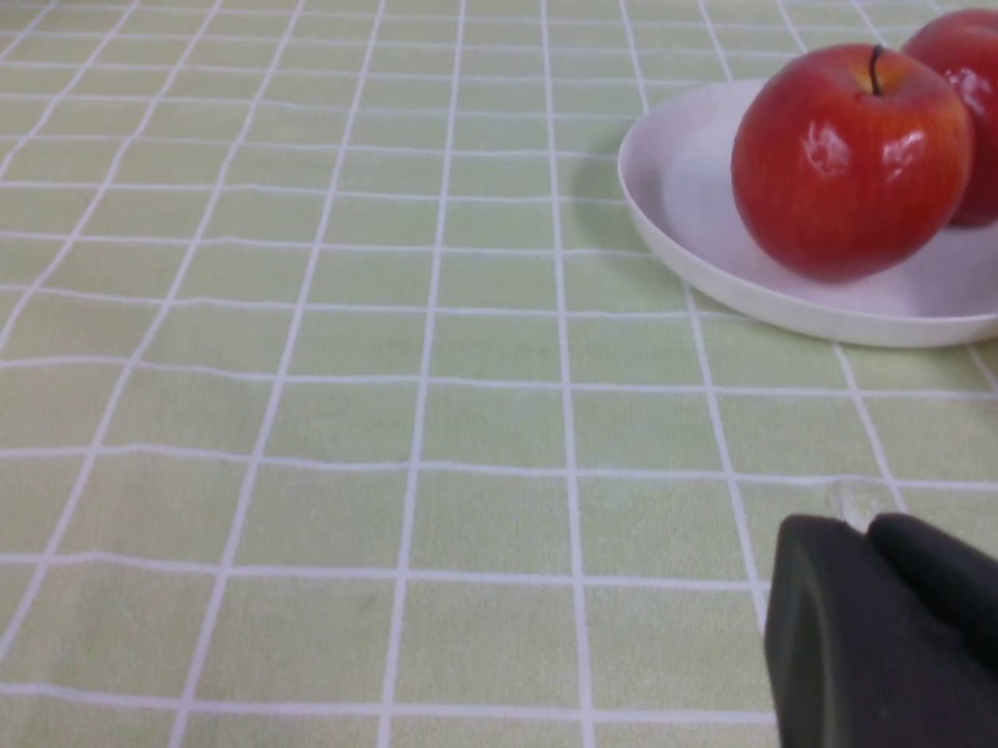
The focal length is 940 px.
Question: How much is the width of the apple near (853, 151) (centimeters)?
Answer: 7.8 centimeters

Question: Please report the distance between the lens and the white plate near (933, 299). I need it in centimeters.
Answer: 35.1 centimeters

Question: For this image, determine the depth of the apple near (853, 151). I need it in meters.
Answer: 0.308 meters

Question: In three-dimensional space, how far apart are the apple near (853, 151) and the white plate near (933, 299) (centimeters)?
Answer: 7.7 centimeters

